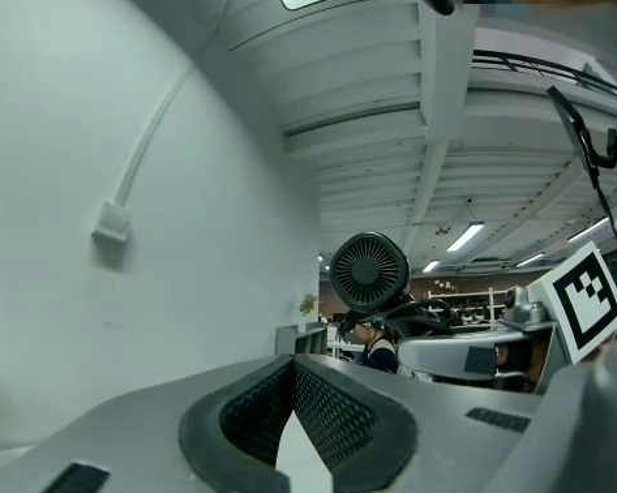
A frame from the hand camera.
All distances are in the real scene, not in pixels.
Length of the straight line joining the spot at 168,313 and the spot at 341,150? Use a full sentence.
Measured point to point, the spot at 168,313 and the spot at 341,150 are 189.6 centimeters apart.
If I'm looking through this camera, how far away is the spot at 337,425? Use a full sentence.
The depth of the spot at 337,425 is 6.5 centimeters.
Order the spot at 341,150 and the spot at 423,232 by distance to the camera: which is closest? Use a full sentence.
Comparing the spot at 341,150 with the spot at 423,232, the nearer to the camera is the spot at 341,150.
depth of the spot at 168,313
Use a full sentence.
The camera is separated from the spot at 168,313 by 52.2 centimeters.
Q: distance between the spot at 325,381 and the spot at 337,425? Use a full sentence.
The spot at 325,381 and the spot at 337,425 sit about 2.0 centimeters from each other.
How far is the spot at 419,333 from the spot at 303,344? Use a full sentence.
In the real scene, the spot at 419,333 and the spot at 303,344 are separated by 140.5 centimeters, point to point.
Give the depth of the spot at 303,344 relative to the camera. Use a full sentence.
Seen from the camera, the spot at 303,344 lies at a depth of 138.3 centimeters.
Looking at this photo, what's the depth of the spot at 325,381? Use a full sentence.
The spot at 325,381 sits 7.7 centimeters from the camera.
